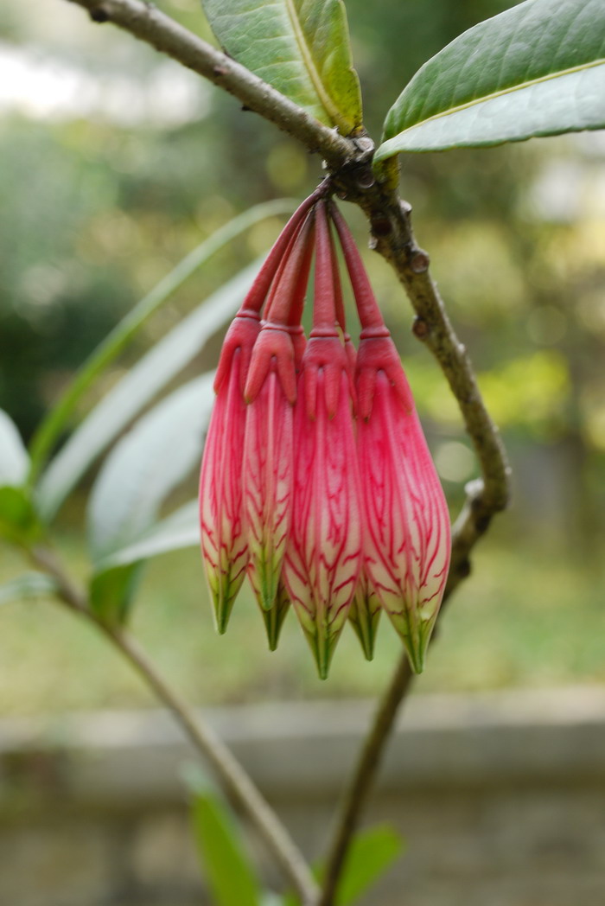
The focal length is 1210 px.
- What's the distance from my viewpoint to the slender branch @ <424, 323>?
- 0.180 meters, roughly.
